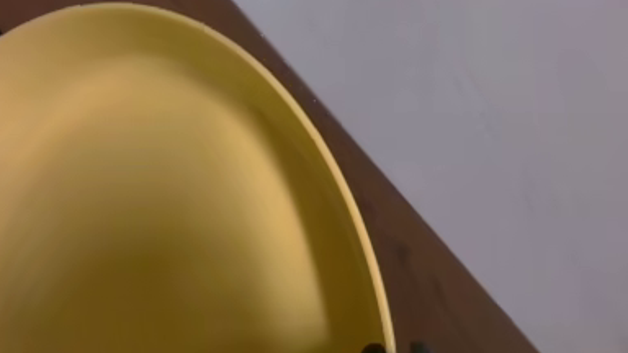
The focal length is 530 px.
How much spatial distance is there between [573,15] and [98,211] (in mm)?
492

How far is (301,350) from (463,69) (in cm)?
48.6

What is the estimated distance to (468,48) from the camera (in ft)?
1.762

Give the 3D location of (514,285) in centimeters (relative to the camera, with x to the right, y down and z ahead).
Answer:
(28.5, 15.5, 71.8)

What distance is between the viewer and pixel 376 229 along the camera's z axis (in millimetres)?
583

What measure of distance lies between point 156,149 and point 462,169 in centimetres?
53.0

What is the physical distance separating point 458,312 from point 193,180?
1.891 feet

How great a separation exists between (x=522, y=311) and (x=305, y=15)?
51.9 cm

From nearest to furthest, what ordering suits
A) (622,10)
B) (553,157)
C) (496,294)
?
1. (622,10)
2. (553,157)
3. (496,294)

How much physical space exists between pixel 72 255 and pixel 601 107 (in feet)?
1.798

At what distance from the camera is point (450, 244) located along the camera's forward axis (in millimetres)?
695

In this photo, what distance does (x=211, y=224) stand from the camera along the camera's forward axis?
0.441ft

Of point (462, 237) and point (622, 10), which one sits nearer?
point (622, 10)

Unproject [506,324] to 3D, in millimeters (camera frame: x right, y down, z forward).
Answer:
(280, 216, 735)

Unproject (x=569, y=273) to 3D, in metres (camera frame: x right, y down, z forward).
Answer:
(0.353, 0.134, 0.685)

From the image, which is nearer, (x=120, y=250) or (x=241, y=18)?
(x=120, y=250)

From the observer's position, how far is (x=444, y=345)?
58.6cm

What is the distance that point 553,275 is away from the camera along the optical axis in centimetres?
69.3

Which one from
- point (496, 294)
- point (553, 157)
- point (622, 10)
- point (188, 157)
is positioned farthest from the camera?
point (496, 294)

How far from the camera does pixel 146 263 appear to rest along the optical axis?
0.471 ft

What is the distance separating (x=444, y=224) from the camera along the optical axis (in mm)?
679

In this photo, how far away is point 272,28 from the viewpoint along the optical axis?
0.572 meters

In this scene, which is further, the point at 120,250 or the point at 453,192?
the point at 453,192
